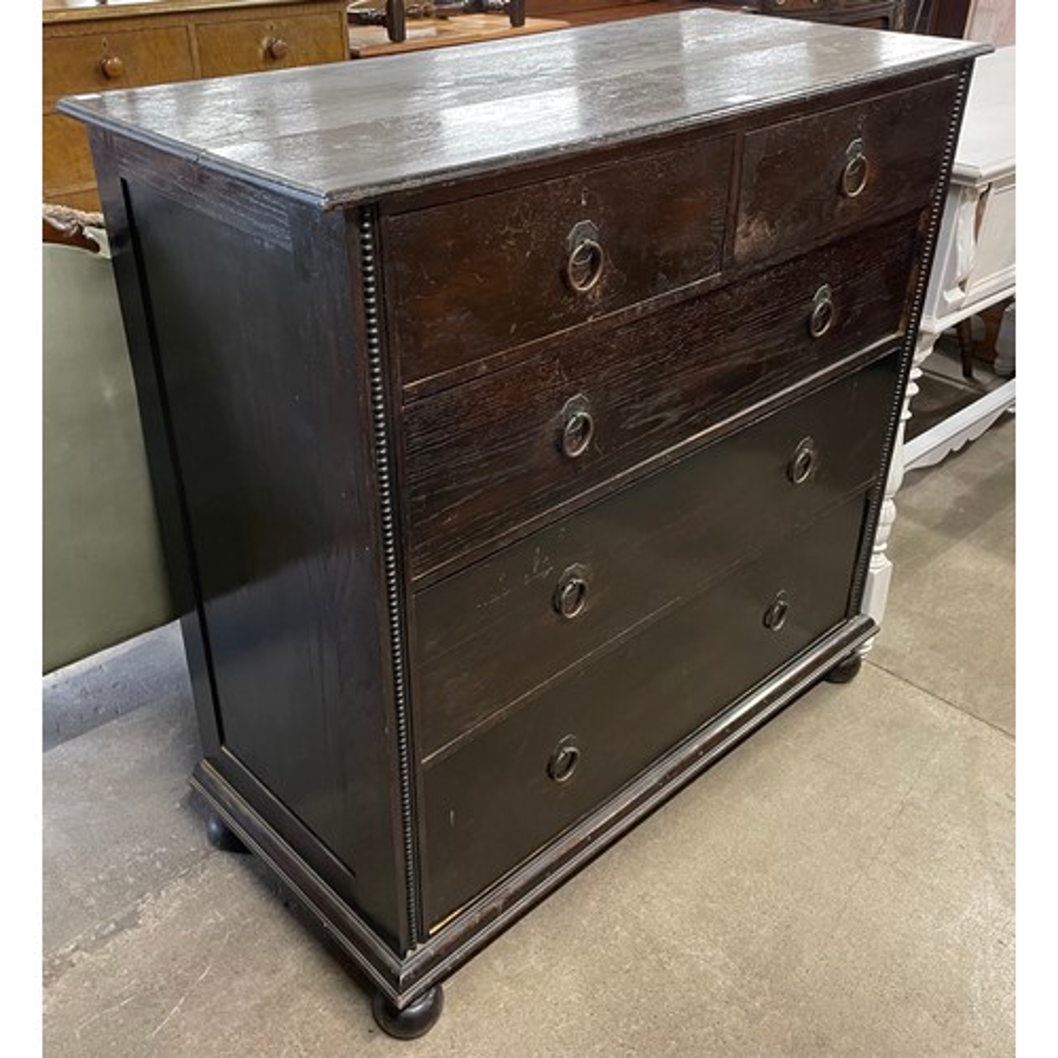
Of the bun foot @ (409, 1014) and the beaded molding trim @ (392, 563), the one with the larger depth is the bun foot.
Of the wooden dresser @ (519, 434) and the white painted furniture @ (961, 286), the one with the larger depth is the white painted furniture.
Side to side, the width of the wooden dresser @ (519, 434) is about 3.9 feet.
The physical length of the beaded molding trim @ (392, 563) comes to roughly 2.6 feet.
